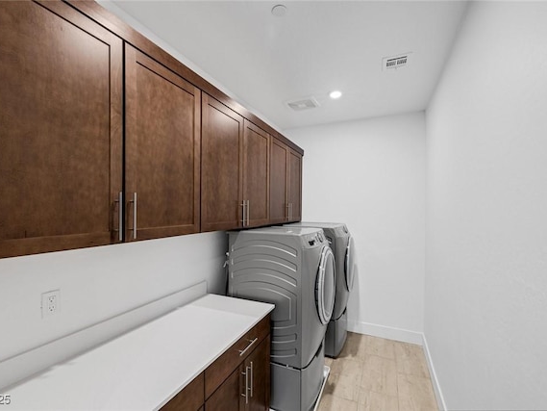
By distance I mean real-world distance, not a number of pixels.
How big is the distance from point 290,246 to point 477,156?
1201mm

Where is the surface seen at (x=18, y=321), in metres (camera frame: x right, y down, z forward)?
(-1.04, 0.47, 1.05)

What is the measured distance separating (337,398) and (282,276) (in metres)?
1.24

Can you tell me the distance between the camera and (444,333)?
6.76 feet

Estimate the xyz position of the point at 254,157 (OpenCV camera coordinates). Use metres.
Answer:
(-0.17, -0.40, 2.23)

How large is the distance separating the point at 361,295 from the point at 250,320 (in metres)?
2.25

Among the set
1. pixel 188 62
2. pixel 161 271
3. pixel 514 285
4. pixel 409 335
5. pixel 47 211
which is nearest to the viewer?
pixel 47 211

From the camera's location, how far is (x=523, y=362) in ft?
3.12

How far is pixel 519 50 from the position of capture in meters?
1.01

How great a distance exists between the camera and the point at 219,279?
2369 mm

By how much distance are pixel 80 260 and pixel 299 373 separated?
159 centimetres

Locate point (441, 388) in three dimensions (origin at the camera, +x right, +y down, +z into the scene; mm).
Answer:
(1282, 1400, 2105)

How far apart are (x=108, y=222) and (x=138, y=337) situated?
0.73m

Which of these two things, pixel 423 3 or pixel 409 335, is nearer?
pixel 423 3

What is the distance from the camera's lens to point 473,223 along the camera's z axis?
147 centimetres

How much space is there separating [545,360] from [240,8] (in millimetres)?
1994

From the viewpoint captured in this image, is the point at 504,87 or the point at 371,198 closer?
the point at 504,87

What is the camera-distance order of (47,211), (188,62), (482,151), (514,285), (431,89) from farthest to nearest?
(431,89), (188,62), (482,151), (514,285), (47,211)

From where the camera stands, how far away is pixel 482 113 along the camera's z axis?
136cm

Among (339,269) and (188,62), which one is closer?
(188,62)

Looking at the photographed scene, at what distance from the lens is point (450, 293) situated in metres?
1.91

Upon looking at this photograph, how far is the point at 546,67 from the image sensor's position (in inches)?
33.6

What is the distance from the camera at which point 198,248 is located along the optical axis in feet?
6.97
